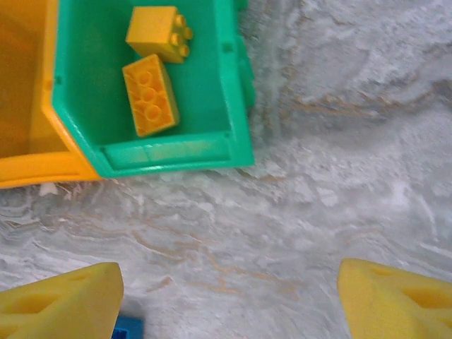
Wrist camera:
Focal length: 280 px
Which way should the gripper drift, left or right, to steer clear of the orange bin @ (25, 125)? right
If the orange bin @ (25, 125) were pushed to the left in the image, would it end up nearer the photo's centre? no
